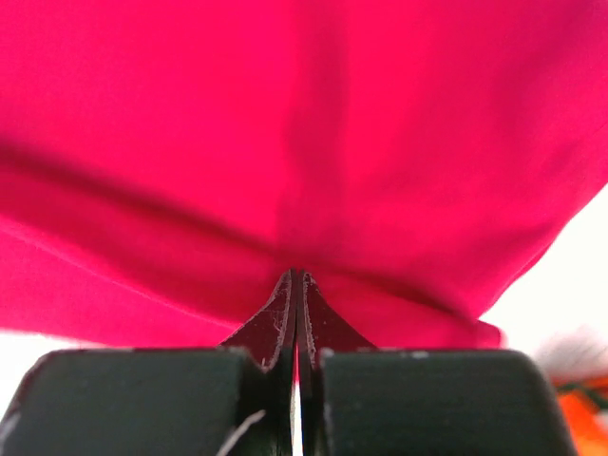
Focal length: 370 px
Which has the lower depth value, the point at (517, 330) or the point at (24, 256)? the point at (24, 256)
what's the real distance the point at (205, 103) to the point at (228, 269) approx. 6.5 cm
Let me know the depth of the point at (36, 64). approx. 11.2 cm
what is distance of the point at (160, 389) to the camera approx. 3.2 cm
Depth of the point at (289, 314) from the viewer? approx. 9.9 cm
Can you tell me whether the point at (228, 269) or the point at (205, 103) is closer to the camera? the point at (205, 103)
